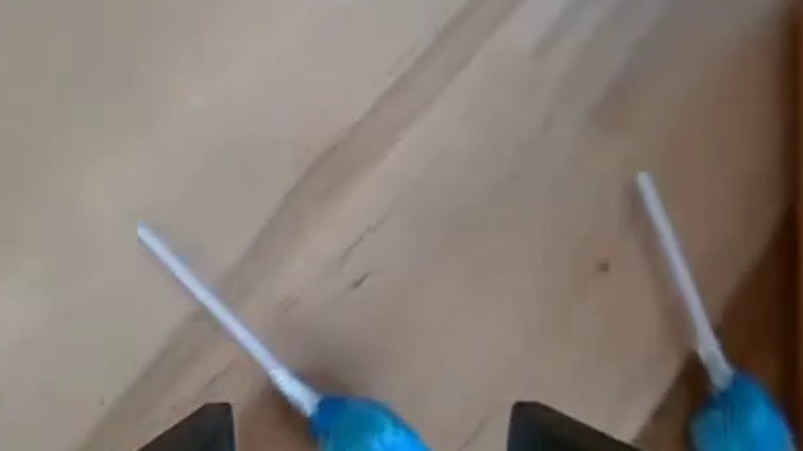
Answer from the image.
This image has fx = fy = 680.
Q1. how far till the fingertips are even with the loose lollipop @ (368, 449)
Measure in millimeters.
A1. 18mm

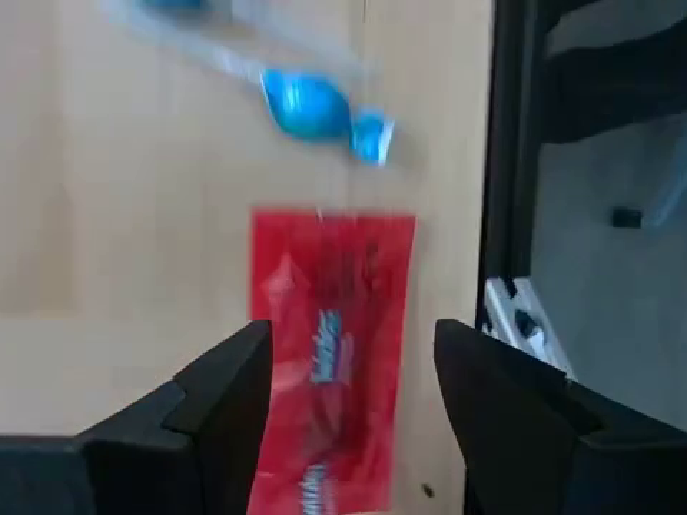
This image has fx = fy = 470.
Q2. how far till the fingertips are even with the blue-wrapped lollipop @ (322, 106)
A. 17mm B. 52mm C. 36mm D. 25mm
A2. B

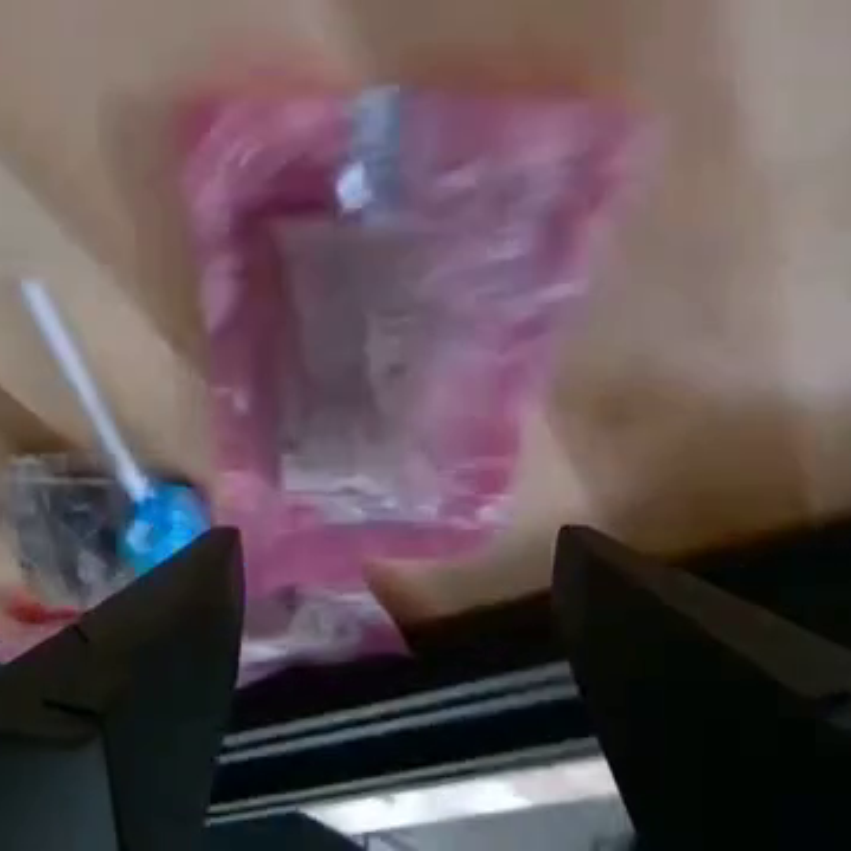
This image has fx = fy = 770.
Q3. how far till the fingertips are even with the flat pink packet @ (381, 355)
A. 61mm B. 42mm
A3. B

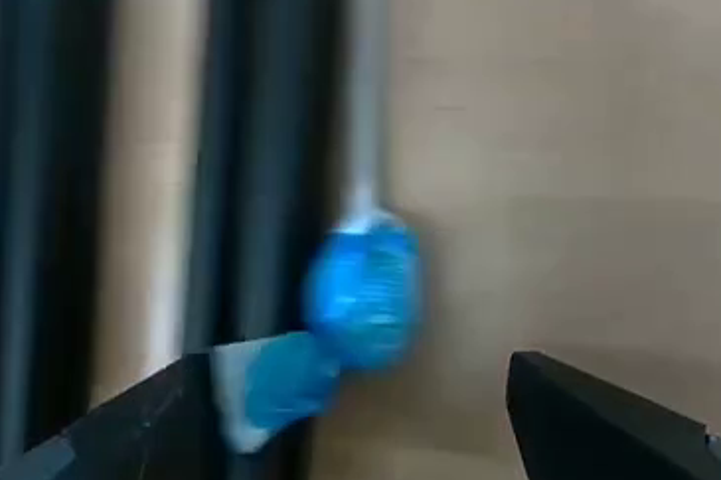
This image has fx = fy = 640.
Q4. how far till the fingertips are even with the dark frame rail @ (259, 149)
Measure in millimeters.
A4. 16mm

